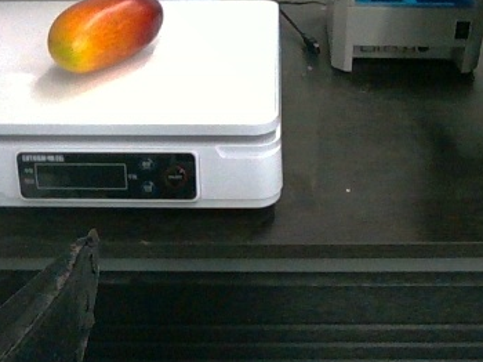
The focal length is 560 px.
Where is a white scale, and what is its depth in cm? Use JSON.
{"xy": [51, 148], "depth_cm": 40.1}
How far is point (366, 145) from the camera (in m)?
0.538
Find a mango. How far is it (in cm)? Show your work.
Pixel: (109, 25)
Endpoints: (50, 51), (160, 7)
Span in pixels = sqrt((160 - 50)**2 + (51 - 7)**2) = 118 px
Physical span ~ 10.1 cm
Distance = focal length * physical span / span in pixels = 560 * 10.1 / 118 = 47.9 cm
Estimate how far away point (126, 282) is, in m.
0.433
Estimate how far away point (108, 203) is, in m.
0.415
